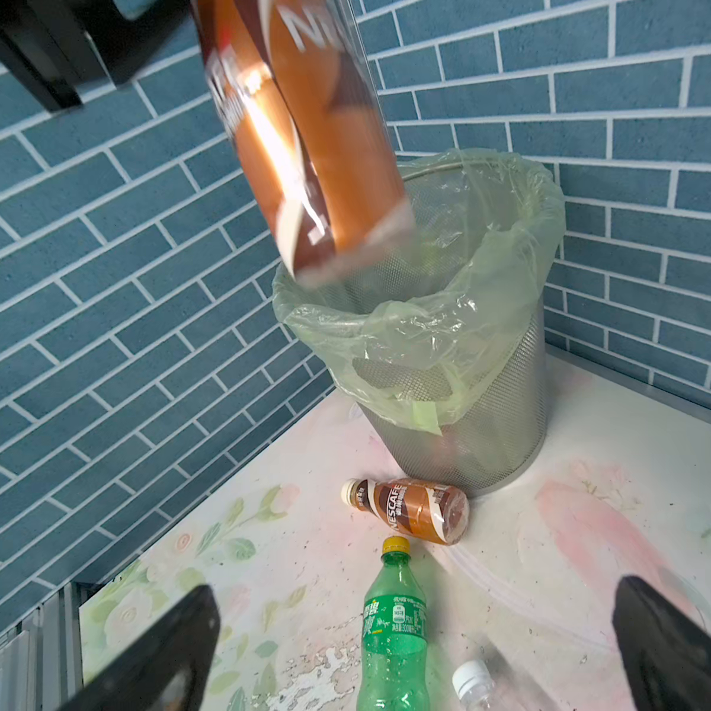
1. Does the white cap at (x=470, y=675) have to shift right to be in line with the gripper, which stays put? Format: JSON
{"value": false}
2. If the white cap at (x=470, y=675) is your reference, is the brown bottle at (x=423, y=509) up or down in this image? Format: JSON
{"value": "up"}
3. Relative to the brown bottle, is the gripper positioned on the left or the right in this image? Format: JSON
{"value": "left"}
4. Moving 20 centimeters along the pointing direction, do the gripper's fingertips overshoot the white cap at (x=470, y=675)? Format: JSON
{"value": true}
